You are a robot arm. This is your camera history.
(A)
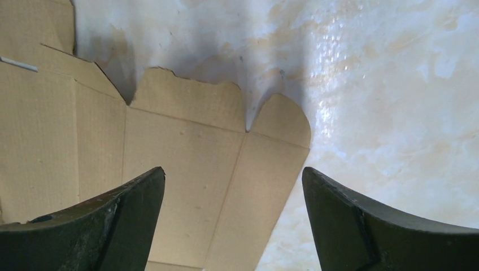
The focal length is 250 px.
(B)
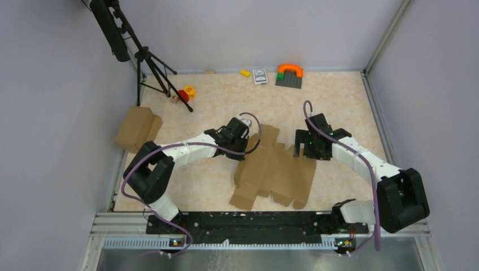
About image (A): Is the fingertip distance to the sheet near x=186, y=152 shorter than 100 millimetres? Yes.
